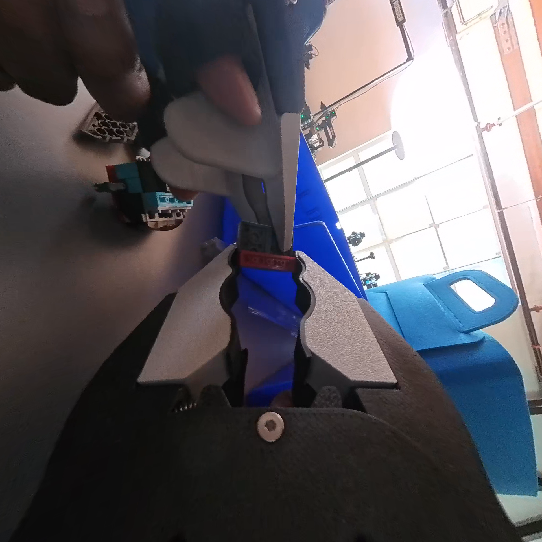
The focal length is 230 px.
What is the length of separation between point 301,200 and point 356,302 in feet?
1.122

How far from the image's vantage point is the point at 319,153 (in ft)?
11.818

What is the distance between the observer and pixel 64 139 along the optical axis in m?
0.124

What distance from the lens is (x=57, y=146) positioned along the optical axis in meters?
0.119

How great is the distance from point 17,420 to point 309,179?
0.388 meters

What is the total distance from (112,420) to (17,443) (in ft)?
0.187

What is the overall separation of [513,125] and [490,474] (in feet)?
13.373

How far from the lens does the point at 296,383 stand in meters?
0.165

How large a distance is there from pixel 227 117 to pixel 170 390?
4.00 inches

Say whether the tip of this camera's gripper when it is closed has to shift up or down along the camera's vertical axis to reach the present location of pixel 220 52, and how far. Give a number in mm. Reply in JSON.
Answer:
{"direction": "up", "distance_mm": 64}

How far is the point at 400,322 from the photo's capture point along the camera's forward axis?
0.455 m

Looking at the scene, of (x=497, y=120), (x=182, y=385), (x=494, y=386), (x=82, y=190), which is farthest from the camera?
(x=497, y=120)

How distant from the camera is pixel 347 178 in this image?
12.002 ft

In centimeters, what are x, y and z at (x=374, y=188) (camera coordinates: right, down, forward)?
(163.9, -131.2, 360.2)

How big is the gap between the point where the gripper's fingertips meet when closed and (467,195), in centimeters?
435.8

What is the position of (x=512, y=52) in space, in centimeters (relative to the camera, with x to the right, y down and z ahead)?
(272.0, -245.3, 255.8)

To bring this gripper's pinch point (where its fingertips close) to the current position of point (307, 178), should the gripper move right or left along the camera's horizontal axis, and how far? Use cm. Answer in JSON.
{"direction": "right", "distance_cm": 6.2}

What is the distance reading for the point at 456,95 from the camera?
294.0 centimetres

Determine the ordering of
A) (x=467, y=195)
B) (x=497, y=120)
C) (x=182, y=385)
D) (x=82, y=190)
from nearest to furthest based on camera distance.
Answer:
1. (x=182, y=385)
2. (x=82, y=190)
3. (x=497, y=120)
4. (x=467, y=195)

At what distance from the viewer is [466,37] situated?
2.727 meters

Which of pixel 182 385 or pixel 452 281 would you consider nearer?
pixel 182 385

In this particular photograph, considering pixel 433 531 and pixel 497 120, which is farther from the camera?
pixel 497 120

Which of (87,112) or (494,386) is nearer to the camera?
(87,112)

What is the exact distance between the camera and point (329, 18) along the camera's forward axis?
2862mm

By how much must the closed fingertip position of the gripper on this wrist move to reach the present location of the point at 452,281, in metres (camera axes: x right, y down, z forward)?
(0.394, 0.038, 0.340)

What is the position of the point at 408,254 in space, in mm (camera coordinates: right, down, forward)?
(2258, -271, 3731)

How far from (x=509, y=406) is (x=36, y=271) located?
55.4 centimetres
